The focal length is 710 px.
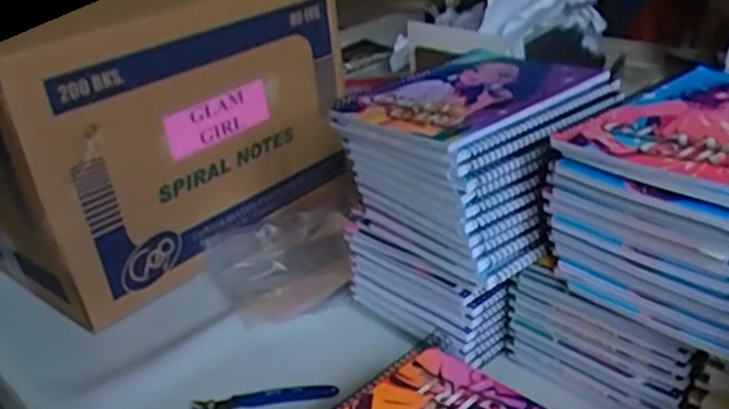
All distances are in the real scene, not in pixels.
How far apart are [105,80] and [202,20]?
25.0 centimetres

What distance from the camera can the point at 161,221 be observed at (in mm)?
776

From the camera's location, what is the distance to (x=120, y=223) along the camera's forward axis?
2.435 ft

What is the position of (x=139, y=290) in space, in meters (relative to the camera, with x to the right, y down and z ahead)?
(-0.239, 0.091, 0.758)

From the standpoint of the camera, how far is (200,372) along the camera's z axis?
0.65 m

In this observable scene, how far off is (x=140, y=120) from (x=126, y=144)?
2.8 centimetres

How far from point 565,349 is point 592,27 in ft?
2.98

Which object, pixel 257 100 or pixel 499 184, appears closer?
pixel 499 184

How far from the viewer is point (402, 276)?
667 millimetres

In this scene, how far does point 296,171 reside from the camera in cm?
91.9

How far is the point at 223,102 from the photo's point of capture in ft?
2.61

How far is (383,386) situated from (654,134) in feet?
0.86

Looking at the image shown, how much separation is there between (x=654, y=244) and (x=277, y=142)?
506 mm

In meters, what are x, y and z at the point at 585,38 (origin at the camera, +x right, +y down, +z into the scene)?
(0.410, -0.307, 1.324)

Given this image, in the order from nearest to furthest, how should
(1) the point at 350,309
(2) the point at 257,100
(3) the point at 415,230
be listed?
1. (3) the point at 415,230
2. (1) the point at 350,309
3. (2) the point at 257,100

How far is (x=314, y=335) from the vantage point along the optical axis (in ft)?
2.31

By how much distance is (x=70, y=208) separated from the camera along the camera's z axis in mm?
694

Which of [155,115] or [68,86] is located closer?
[68,86]

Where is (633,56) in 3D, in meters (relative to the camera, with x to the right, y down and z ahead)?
(0.498, -0.275, 1.320)

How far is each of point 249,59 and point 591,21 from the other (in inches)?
30.38

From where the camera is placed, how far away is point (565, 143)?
0.50 metres

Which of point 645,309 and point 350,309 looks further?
point 350,309

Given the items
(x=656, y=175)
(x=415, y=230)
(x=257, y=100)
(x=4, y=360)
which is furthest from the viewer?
(x=4, y=360)
